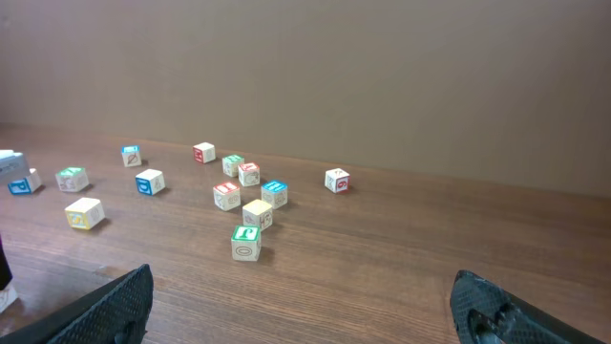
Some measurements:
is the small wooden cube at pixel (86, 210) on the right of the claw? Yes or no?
no
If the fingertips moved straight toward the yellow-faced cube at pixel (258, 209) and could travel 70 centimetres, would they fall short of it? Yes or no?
no
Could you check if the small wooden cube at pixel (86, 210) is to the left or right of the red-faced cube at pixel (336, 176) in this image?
left
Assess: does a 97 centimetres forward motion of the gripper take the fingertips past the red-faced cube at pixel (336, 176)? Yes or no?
yes
